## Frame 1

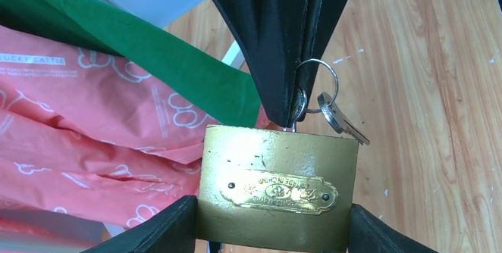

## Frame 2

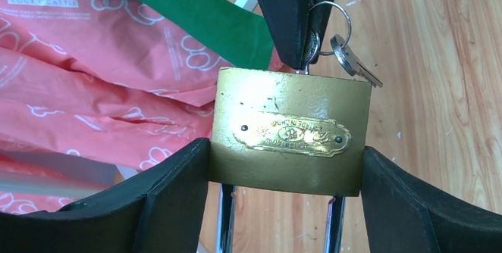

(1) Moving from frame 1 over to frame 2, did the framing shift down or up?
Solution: down
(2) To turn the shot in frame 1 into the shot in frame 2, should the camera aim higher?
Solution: no
